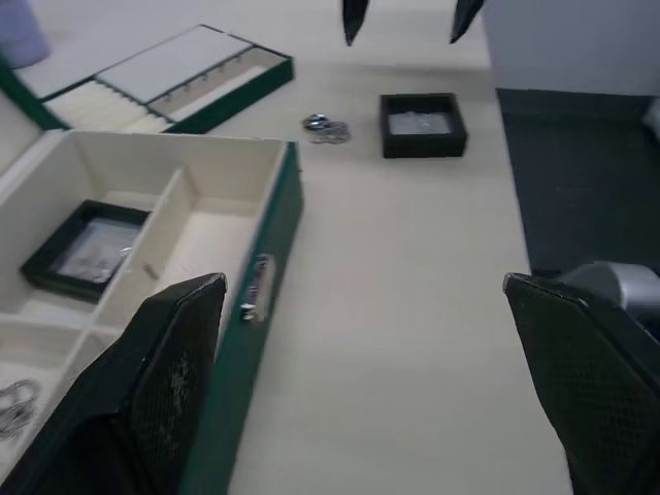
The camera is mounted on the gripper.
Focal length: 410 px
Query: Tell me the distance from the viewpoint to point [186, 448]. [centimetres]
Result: 7.4
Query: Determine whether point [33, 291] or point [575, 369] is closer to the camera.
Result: point [575, 369]
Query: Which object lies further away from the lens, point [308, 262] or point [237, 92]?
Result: point [237, 92]
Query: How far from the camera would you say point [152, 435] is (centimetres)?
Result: 6.1
